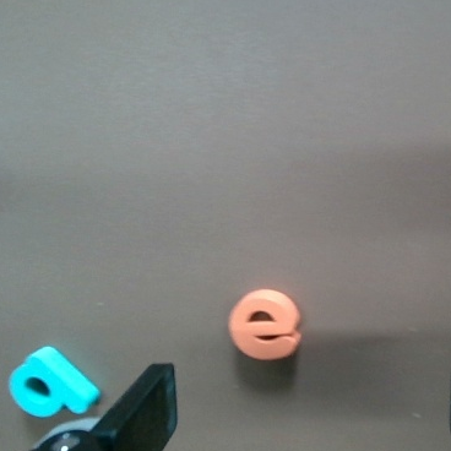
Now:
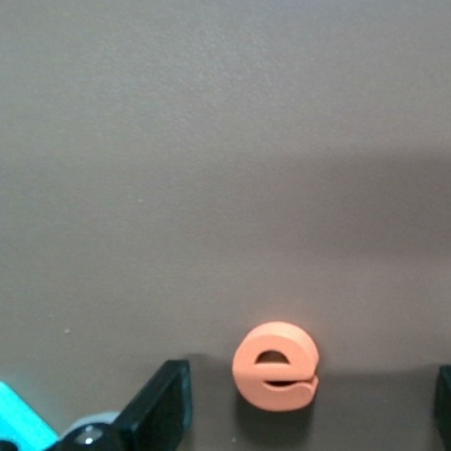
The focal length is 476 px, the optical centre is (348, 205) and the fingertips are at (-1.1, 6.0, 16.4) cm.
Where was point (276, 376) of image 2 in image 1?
[264, 331]
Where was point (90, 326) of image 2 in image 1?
[117, 299]
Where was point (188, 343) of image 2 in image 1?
[195, 309]
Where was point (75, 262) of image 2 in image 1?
[103, 249]
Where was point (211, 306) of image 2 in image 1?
[212, 278]
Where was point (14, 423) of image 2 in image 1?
[63, 378]
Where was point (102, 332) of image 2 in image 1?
[127, 303]
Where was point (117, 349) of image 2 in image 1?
[140, 316]
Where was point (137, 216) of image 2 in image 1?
[150, 210]
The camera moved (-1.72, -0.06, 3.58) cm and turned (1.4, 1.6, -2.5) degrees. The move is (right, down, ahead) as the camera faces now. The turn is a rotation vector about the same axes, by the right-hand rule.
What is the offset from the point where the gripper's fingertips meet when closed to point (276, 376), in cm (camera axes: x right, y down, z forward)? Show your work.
In image 1: (264, 331)
Lens distortion: small
With the camera's turn undone = (264, 331) rotated by (-1.4, -1.6, 2.5) degrees = (244, 340)
Disparity in y = 340 - 376 = -36 px
Pixels from centre = 340 - 205 = 135 px
Depth = (focal length * move down - pixels from centre * move ahead) / disparity = (476 * (-0.06) - 135 * 3.58) / (-36) = (-28.56 - 483.3) / (-36) = -511.86 / (-36) = 14.2 cm
Right of the camera = (x - centre x) * depth / focal length = (276 - 348) * 14.2 / 476 = -2.1 cm
Down from the camera = (y - centre y) * depth / focal length = (376 - 205) * 14.2 / 476 = 5.1 cm
Offset = (right, down, depth) - fingertips = (-2.1, 5.1, 14.2) - (-1.1, 6.0, 16.4) = (-1.0, -0.9, -2.2) cm
Between the fingers? maybe
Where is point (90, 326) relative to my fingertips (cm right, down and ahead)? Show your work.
In image 1: (117, 299)
Lens distortion: small
With the camera's turn undone = (117, 299) rotated by (-1.4, -1.6, 2.5) degrees = (95, 302)
Disparity in y = 302 - 326 = -24 px
Pixels from centre = 302 - 205 = 97 px
Depth = (focal length * move down - pixels from centre * move ahead) / disparity = (476 * (-0.06) - 97 * 3.58) / (-24) = (-28.56 - 347.26) / (-24) = -375.82 / (-24) = 15.7 cm
Right of the camera = (x - centre x) * depth / focal length = (90 - 348) * 15.7 / 476 = -8.5 cm
Down from the camera = (y - centre y) * depth / focal length = (326 - 205) * 15.7 / 476 = 4.0 cm
Offset = (right, down, depth) - fingertips = (-8.5, 4.0, 15.7) - (-1.1, 6.0, 16.4) = (-7.4, -2.0, -0.7) cm
Between the fingers? no
